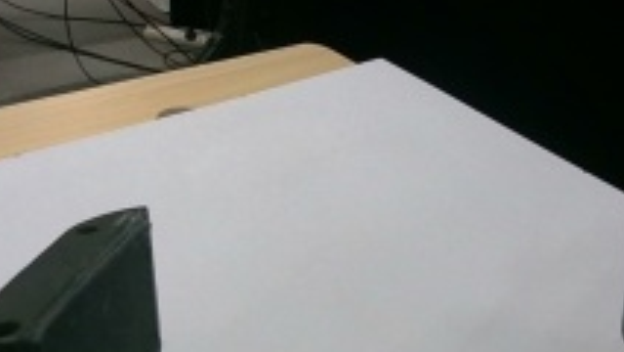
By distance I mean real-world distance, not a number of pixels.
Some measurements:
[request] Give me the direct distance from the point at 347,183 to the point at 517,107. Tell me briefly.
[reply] My estimate is 0.811 meters.
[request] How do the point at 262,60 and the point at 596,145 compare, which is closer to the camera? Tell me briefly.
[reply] the point at 262,60
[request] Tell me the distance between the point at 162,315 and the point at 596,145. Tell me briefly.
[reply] Somewhere around 0.981 meters.
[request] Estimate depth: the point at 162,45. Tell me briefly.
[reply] It's roughly 2.103 meters from the lens.
